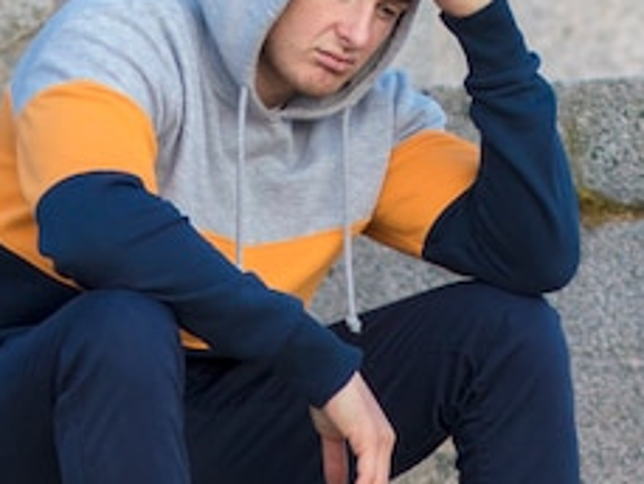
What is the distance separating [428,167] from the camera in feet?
25.3

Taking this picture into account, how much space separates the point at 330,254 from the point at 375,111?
0.20m

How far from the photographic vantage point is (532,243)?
24.2 feet

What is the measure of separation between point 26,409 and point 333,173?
882 millimetres

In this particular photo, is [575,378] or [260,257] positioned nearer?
[260,257]

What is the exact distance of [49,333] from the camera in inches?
265

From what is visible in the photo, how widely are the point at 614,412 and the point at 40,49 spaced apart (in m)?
2.20

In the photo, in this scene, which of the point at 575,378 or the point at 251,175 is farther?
the point at 575,378

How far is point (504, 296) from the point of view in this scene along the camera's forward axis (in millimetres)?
7352

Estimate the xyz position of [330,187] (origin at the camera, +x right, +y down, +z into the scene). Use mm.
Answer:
(11, -73, 7569)

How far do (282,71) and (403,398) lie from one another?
0.46 m

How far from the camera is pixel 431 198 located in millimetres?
7658

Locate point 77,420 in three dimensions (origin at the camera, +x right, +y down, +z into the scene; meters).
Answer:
(-0.28, 0.21, 6.58)

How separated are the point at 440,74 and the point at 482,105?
470 cm

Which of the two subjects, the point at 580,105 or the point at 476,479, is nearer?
the point at 476,479

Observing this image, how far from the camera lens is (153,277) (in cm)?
666

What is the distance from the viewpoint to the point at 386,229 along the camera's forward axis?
25.4 feet

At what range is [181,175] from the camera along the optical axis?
23.9 feet

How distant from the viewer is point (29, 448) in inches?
271

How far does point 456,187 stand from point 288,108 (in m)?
0.35

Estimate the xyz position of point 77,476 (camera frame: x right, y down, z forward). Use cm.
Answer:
(-28, 27, 660)
